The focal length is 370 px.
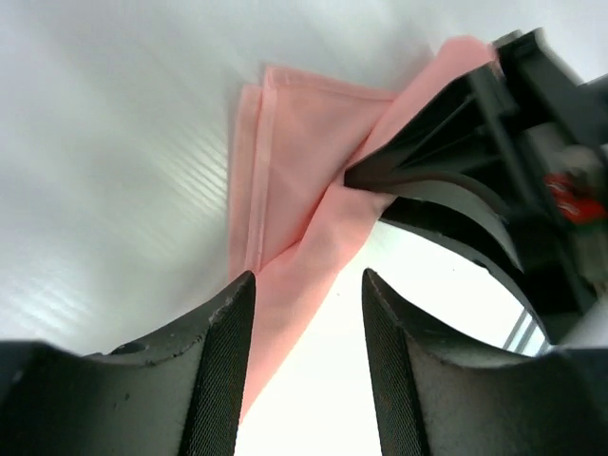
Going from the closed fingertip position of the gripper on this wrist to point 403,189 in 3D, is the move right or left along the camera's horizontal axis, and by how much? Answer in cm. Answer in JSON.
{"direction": "right", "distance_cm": 4.3}

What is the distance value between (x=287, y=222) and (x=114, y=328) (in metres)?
0.097

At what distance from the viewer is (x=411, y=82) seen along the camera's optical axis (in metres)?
0.237

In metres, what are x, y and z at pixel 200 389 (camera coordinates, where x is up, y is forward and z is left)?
(-0.033, 0.076, 0.022)

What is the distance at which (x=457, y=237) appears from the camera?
0.160 m

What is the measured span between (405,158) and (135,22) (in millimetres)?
134

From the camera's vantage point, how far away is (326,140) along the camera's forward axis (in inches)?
8.30

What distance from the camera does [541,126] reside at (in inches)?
4.75

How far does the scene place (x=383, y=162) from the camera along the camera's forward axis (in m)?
0.180

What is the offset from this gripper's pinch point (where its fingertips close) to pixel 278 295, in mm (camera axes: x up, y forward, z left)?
(-14, 36, 13)

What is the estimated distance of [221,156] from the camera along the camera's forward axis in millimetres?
184

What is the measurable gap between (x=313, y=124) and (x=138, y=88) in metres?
0.089

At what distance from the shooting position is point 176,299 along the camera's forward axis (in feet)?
0.586

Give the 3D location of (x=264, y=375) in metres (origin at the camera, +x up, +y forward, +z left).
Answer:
(-0.074, 0.187, 0.023)

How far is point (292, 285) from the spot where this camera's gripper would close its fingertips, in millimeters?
39

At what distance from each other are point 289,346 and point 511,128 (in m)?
0.139

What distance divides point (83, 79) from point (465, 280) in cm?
26.3

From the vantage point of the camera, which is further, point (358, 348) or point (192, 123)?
point (358, 348)

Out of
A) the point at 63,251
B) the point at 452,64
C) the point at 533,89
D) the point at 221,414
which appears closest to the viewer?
the point at 221,414

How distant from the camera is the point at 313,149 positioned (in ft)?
0.681

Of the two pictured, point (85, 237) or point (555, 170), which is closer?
point (555, 170)

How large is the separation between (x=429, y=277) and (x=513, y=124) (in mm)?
147

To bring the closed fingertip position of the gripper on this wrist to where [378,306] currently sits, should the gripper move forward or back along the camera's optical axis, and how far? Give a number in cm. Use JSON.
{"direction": "back", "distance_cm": 3.8}

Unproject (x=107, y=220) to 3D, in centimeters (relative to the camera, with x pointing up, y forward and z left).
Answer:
(0.4, 16.3, 8.9)

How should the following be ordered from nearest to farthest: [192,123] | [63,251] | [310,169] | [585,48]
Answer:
[63,251] → [192,123] → [310,169] → [585,48]

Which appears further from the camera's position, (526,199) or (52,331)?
(52,331)

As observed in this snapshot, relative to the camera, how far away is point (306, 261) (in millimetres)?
187
